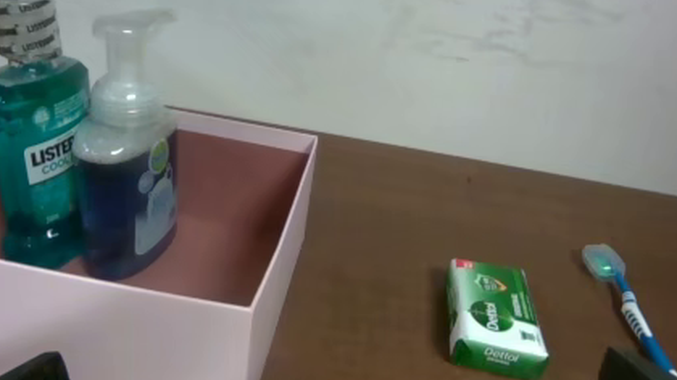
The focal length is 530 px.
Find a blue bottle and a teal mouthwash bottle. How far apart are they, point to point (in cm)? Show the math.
Blue bottle: pixel (124, 145), depth ≈ 31.2 cm
Teal mouthwash bottle: pixel (31, 94), depth ≈ 28.9 cm
Offset across the image ≈ 5.2 cm
Depth offset = 31.2 − 28.9 = 2.3 cm
Total distance = √(offset across the image² + depth offset²) = √(5.2² + 2.3²) = 5.7 cm
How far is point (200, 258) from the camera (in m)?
0.387
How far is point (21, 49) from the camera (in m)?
0.286
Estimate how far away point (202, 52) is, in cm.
60.2
